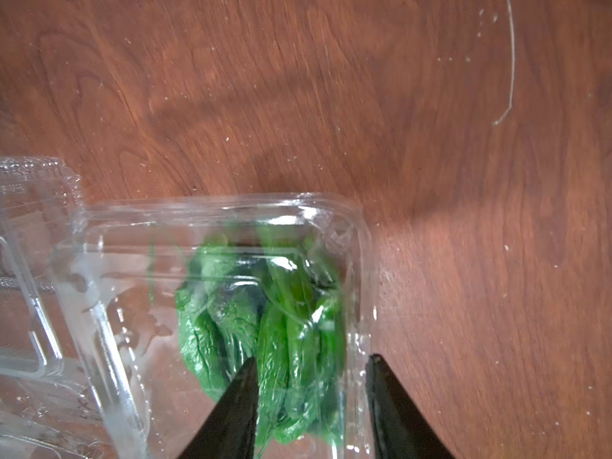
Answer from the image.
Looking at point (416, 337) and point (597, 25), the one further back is point (416, 337).
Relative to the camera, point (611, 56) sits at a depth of 98 millimeters.
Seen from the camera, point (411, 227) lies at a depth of 136 millimeters.
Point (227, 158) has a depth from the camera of 150 millimeters.
